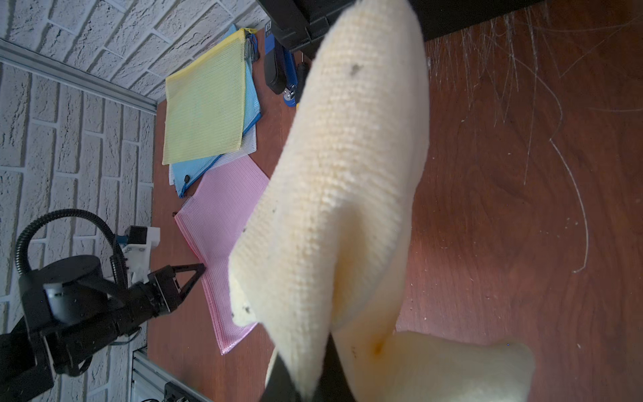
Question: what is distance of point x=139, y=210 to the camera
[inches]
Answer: It's roughly 27.8 in from the lens.

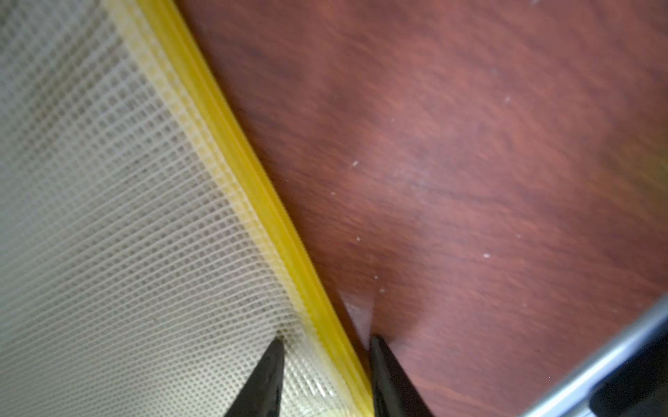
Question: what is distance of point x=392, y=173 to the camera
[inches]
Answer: It's roughly 2.8 in from the lens.

